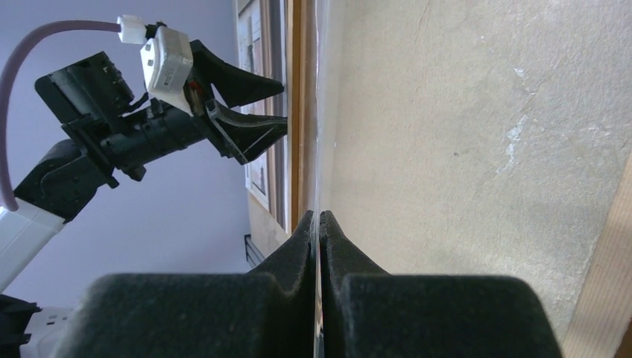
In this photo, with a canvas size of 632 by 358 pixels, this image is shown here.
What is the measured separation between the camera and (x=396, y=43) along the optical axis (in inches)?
8.59

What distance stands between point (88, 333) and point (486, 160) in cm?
17.2

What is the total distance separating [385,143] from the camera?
242mm

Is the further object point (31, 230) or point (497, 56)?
point (31, 230)

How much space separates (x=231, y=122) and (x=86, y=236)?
0.570 m

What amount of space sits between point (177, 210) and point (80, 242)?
0.202 metres

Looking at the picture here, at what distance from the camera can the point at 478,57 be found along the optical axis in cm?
16.2

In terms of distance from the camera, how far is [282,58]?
0.429m

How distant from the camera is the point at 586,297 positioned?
5.05 inches

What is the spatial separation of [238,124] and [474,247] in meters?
0.254

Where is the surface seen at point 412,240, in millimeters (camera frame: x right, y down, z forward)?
(63, 39, 226)

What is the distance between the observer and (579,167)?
0.413ft

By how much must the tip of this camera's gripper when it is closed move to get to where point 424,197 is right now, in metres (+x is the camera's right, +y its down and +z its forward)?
(0.068, -0.007, 0.059)

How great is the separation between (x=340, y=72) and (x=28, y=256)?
39.0cm

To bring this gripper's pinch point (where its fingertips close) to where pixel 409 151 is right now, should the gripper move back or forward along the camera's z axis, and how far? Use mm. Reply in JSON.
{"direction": "forward", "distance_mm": 68}

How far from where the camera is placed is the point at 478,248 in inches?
6.86

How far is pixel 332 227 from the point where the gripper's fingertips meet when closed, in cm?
3.3

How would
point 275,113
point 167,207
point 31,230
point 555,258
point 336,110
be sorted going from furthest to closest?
1. point 167,207
2. point 275,113
3. point 31,230
4. point 336,110
5. point 555,258

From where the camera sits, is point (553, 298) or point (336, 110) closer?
point (553, 298)

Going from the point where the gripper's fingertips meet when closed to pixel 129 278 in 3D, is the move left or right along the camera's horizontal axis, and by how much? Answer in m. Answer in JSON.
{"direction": "left", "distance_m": 0.019}

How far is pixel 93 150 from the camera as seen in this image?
0.332 metres

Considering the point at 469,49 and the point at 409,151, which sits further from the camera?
the point at 409,151

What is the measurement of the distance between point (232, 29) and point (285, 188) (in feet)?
1.593

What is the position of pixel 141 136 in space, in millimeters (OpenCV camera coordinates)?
(-187, -49, 334)

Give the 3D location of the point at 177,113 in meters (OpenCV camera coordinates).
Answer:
(-0.148, -0.072, 0.329)

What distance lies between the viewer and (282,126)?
1.263ft

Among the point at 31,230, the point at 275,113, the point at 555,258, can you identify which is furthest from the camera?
the point at 275,113
